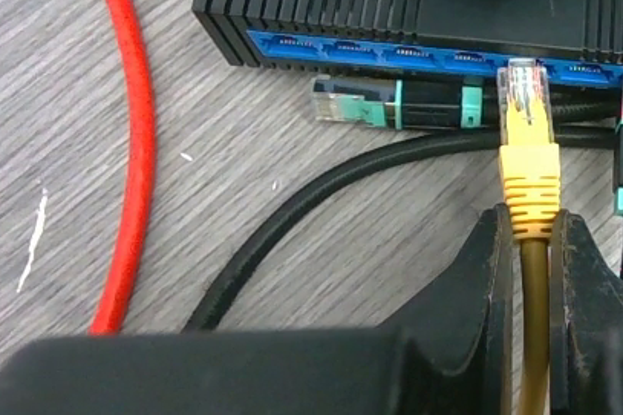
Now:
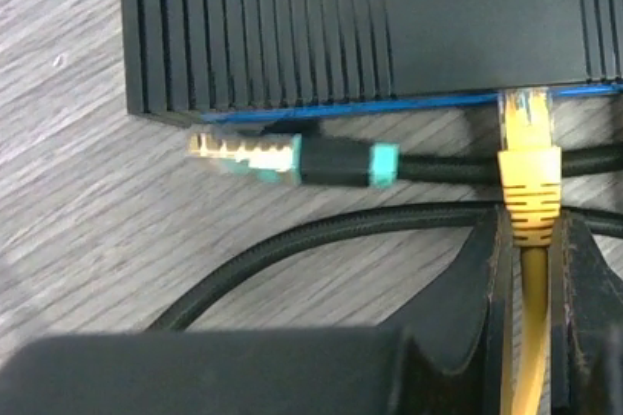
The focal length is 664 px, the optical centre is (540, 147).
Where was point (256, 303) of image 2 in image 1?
hidden
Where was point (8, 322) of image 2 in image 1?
out of view
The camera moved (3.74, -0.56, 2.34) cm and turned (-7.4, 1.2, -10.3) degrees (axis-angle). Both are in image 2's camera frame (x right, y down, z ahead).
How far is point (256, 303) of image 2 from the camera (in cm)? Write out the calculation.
Same point in image 1: hidden, so can't triangulate
Depth by eye ≈ 15.1 cm
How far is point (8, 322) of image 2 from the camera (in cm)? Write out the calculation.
Same point in image 1: out of view, so can't triangulate
Depth by eye ≈ 14.5 cm
